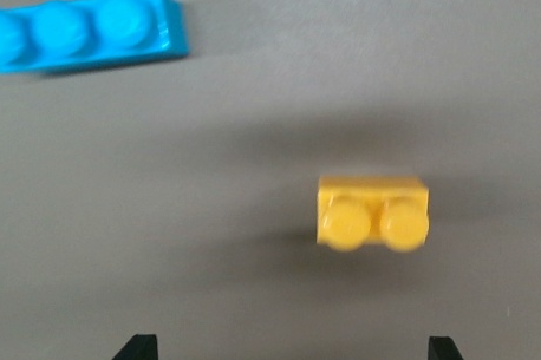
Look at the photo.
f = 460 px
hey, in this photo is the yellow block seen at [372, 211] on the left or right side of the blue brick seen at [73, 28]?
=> right
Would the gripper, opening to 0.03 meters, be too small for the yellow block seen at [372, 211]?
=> Yes.
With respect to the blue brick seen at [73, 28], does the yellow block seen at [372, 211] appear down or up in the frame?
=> down
